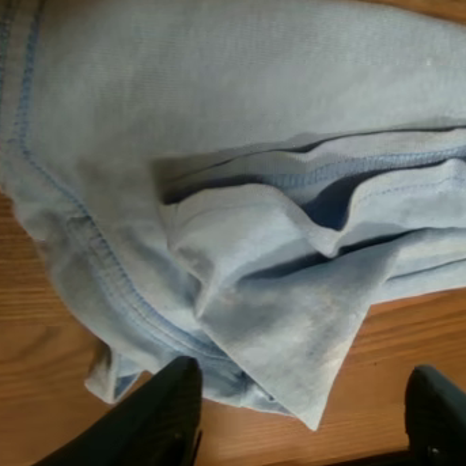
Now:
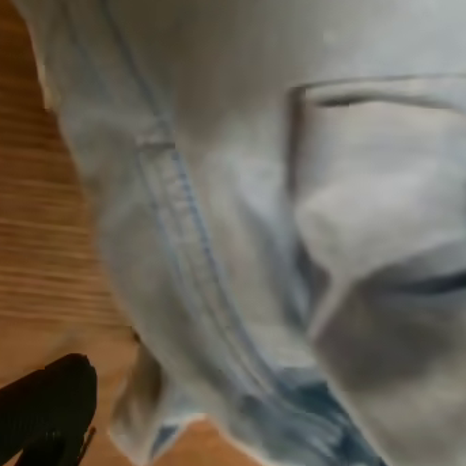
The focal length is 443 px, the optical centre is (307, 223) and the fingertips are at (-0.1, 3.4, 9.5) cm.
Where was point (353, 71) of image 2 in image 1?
[193, 166]
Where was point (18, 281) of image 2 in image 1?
[3, 298]
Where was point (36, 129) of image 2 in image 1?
out of view
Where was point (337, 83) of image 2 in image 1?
[183, 177]
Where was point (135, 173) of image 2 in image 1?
[69, 236]
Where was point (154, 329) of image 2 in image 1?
[99, 326]
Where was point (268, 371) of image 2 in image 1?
[185, 334]
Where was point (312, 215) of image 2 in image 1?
[181, 250]
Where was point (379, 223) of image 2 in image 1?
[228, 246]
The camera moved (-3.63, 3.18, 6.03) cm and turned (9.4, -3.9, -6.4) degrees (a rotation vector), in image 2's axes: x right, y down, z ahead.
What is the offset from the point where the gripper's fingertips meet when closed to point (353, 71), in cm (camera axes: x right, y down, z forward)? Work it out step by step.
Match in image 1: (193, 166)
Lens distortion: small
Corrected for the turn = (193, 166) rotated by (-9.4, 3.9, 6.4) degrees = (228, 229)
Shift in y = 229 - 71 = 158 px
Pixels from centre = 229 - 223 = 6 px
Depth = (focal length * move down - pixels from centre * move ahead) / shift = (443 * 3.18 - 6 * 6.03) / 158 = (1408.74 - 36.18) / 158 = 1372.56 / 158 = 8.7 cm
Right of the camera = (x - centre x) * depth / focal length = (353 - 307) * 8.7 / 443 = 0.9 cm
Down from the camera = (y - centre y) * depth / focal length = (71 - 223) * 8.7 / 443 = -3.0 cm
Offset = (right, down, depth) - fingertips = (0.9, -3.0, 8.7) - (-0.1, 3.4, 9.5) = (1.0, -6.4, -0.8) cm
Would closing now pinch that exact spot? no
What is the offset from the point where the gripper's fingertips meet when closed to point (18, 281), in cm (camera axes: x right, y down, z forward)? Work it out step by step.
Match in image 1: (3, 298)
Lens distortion: small
Corrected for the turn = (3, 298) rotated by (-9.4, 3.9, 6.4) degrees = (26, 337)
Shift in y = 337 - 281 = 56 px
Pixels from centre = 337 - 223 = 114 px
Depth = (focal length * move down - pixels from centre * move ahead) / shift = (443 * 3.18 - 114 * 6.03) / 56 = (1408.74 - 687.42) / 56 = 721.32 / 56 = 12.9 cm
Right of the camera = (x - centre x) * depth / focal length = (18 - 307) * 12.9 / 443 = -8.4 cm
Down from the camera = (y - centre y) * depth / focal length = (281 - 223) * 12.9 / 443 = 1.7 cm
Offset = (right, down, depth) - fingertips = (-8.4, 1.7, 12.9) - (-0.1, 3.4, 9.5) = (-8.3, -1.7, 3.4) cm
Would closing now pinch that exact spot? no
